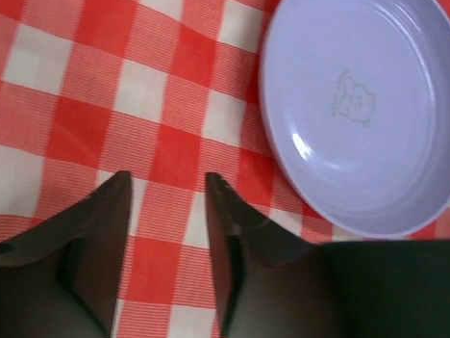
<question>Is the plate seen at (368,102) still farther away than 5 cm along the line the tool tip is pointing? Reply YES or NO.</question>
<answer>YES</answer>
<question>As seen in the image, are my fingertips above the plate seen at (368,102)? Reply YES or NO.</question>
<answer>NO.</answer>
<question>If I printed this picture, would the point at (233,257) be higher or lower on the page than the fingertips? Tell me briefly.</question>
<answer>The point at (233,257) is lower in the picture.</answer>
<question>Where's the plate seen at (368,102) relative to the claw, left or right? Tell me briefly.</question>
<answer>Going by the photo, right.</answer>
